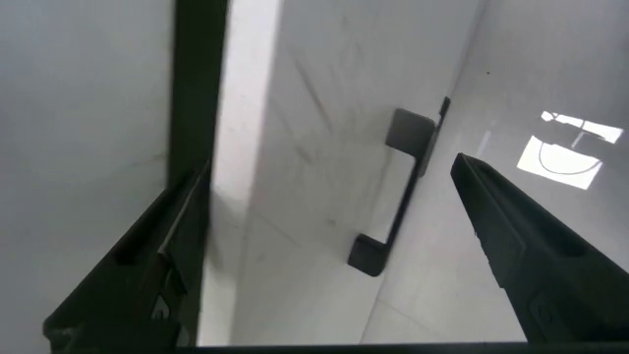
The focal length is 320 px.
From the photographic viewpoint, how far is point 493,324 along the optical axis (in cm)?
49.4

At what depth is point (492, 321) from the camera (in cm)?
49.5

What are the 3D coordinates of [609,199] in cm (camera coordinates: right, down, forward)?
(37.2, 2.1, 39.2)

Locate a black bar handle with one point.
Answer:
(411, 132)

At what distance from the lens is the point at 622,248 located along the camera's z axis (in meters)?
0.393

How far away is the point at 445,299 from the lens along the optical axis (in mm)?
528

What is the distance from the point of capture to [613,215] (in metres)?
0.393

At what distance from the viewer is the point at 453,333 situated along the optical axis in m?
0.529

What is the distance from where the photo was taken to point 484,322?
19.74 inches

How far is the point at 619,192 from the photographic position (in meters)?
0.388
